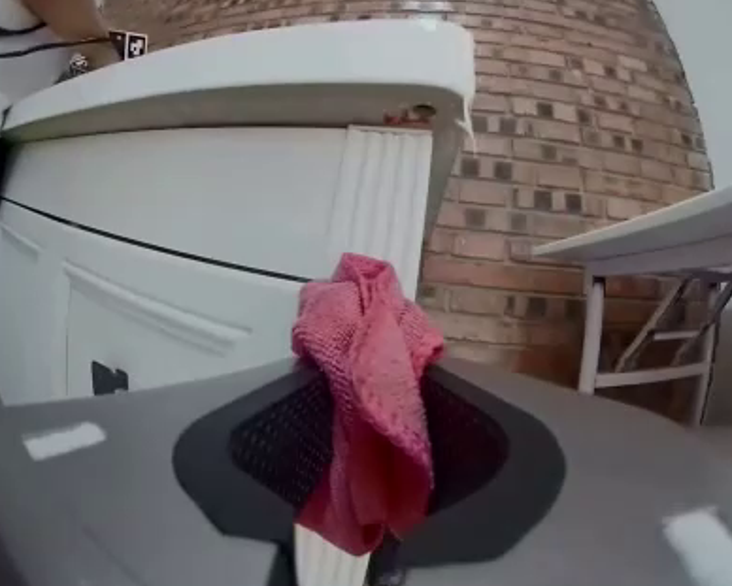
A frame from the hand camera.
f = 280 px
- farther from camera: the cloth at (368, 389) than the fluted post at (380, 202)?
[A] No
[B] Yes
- A
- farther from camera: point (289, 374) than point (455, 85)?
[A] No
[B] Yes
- A
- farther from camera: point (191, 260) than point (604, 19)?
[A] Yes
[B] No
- B
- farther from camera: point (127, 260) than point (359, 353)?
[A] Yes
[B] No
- A
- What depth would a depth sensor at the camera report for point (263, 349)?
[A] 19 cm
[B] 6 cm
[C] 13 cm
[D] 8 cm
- A
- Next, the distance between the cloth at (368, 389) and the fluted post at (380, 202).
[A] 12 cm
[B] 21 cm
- A
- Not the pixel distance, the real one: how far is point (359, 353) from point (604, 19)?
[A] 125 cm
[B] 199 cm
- A
